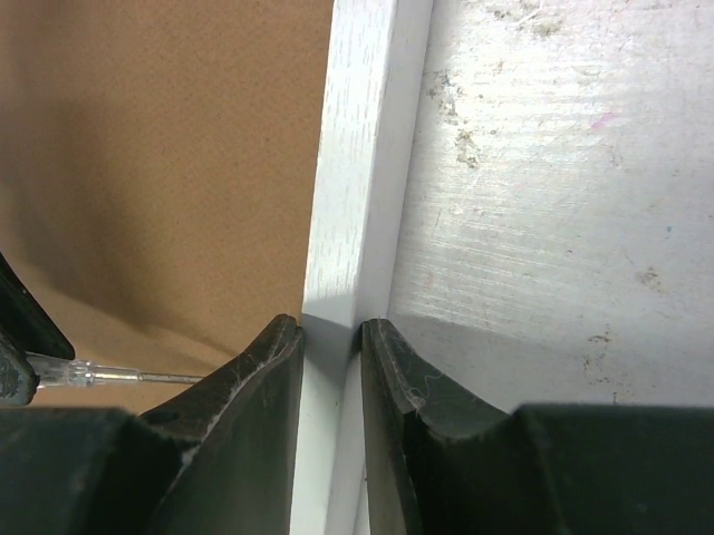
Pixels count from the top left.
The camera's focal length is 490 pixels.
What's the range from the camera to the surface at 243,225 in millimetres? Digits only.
161

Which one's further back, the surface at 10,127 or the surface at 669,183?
surface at 10,127

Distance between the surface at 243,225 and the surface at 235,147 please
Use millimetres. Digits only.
26

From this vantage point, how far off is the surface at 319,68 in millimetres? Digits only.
138

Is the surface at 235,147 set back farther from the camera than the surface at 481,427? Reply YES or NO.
YES

